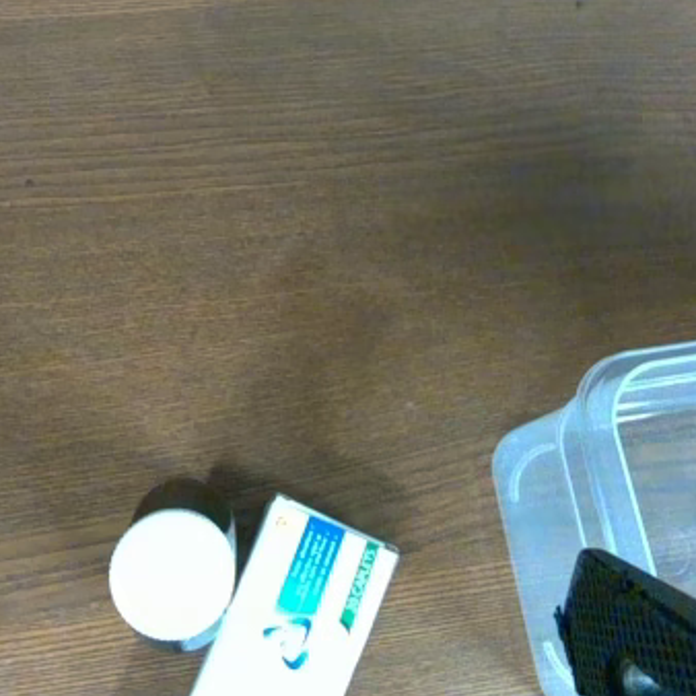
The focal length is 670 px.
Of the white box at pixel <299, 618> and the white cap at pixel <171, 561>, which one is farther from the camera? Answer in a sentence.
I think the white box.
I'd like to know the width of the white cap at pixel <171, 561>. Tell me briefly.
Maybe 2.9 cm.
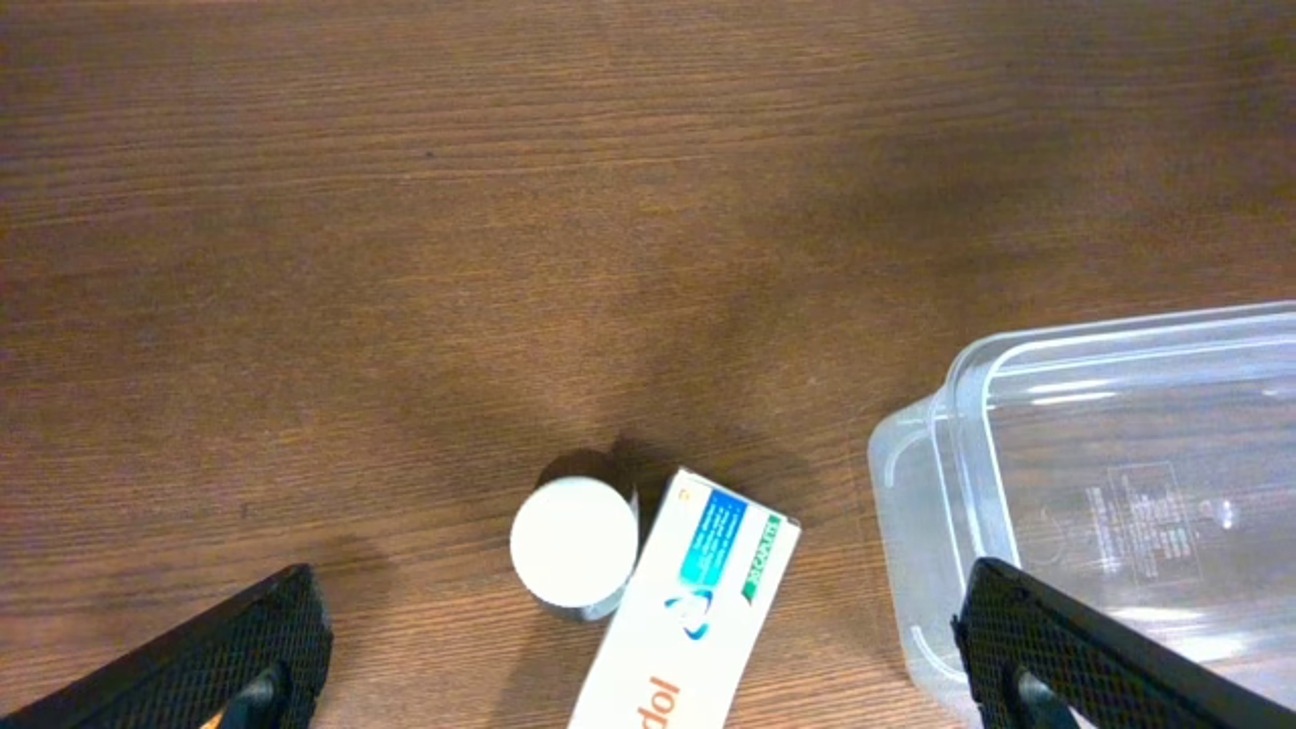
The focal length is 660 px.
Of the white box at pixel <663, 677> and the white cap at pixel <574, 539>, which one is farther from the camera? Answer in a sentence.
I think the white box.
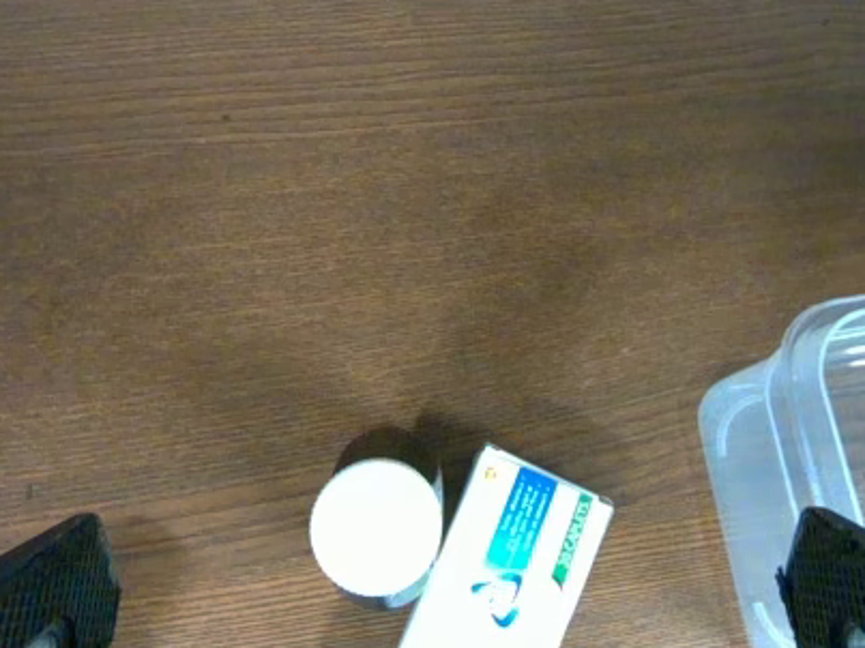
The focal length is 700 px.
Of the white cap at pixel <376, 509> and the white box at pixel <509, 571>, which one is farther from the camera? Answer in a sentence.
I think the white box.
